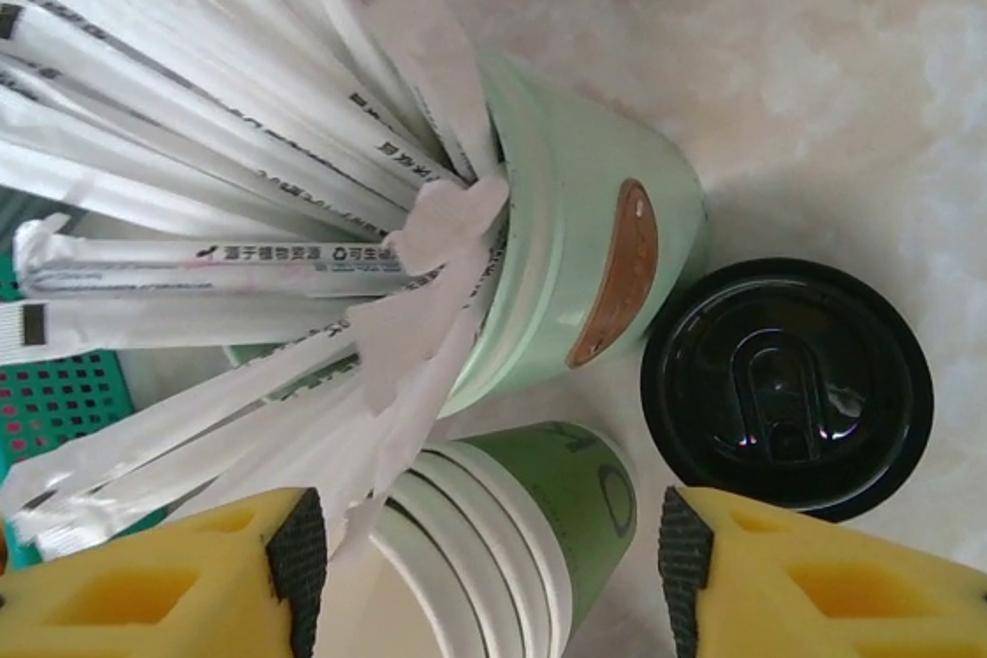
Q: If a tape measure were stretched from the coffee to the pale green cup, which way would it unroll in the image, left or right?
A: left
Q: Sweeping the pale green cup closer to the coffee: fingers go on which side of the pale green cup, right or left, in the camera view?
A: left
